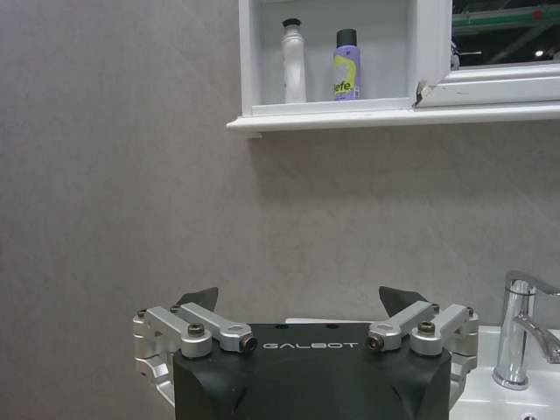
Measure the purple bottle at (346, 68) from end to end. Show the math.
Actual span ≈ 11.0 cm
Opposite edges: (346, 29), (346, 100)
Apparent span = 100 − 29 = 71 px
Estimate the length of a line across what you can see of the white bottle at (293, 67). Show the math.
Actual span ≈ 13.7 cm
Opposite edges: (291, 18), (296, 102)
Apparent span = √((296 − 291)² + (102 − 18)²) = 84 px
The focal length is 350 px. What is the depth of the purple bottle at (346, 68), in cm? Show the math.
Distance from the camera = focal length × actual span ÷ apparent span = 350 × 11.0 ÷ 71 = 54.2 cm
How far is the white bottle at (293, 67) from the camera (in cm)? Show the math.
Distance from the camera = focal length × actual span ÷ apparent span = 350 × 13.7 ÷ 84 = 57.1 cm
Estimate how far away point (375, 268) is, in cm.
64.9
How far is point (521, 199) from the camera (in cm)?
59.8
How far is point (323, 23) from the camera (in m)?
0.63
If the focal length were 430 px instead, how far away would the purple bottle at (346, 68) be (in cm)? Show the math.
Distance from the camera = focal length × actual span ÷ apparent span = 430 × 11.0 ÷ 71 = 66.6 cm
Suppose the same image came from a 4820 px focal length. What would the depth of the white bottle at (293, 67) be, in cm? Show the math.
Distance from the camera = focal length × actual span ÷ apparent span = 4820 × 13.7 ÷ 84 = 786.1 cm
